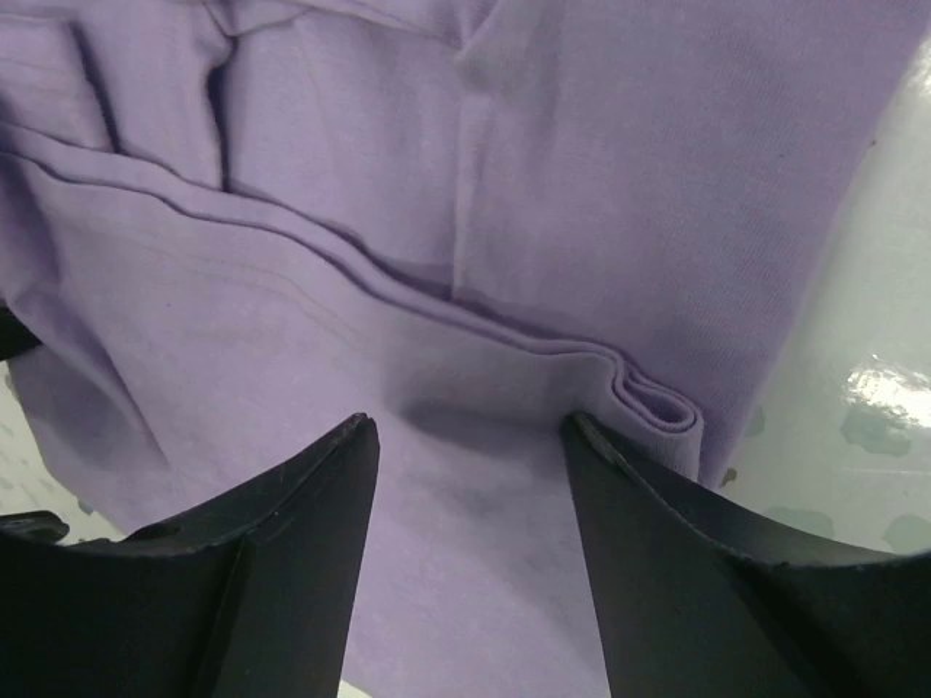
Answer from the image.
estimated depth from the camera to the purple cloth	168 millimeters.
